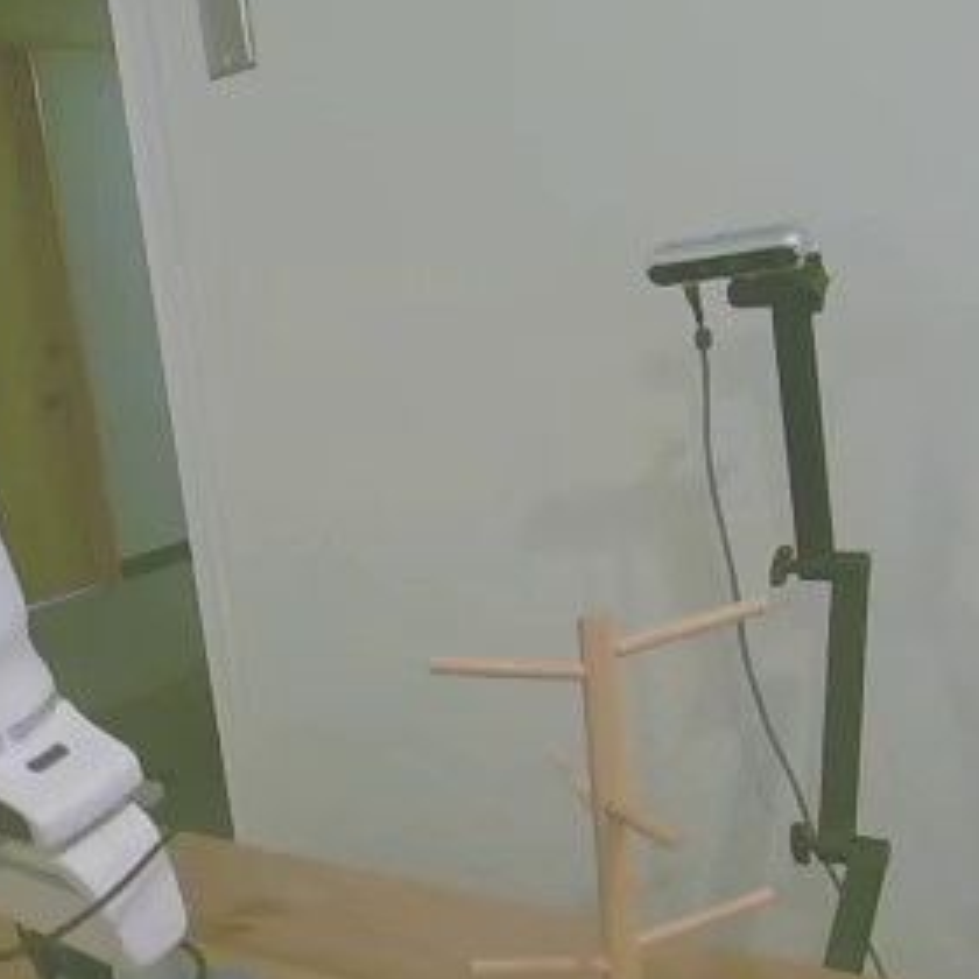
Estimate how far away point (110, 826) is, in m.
0.65
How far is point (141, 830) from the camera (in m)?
0.66
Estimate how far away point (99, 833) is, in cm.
64.9
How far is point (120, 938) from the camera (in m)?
0.65
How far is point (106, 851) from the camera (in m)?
0.65
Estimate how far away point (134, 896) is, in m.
0.65
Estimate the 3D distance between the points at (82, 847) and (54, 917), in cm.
7.3
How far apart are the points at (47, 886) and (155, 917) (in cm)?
6.3
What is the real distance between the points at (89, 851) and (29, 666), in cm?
9.6
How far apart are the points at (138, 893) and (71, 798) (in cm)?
5.7
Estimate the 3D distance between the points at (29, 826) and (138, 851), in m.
0.05
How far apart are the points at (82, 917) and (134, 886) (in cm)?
4.1
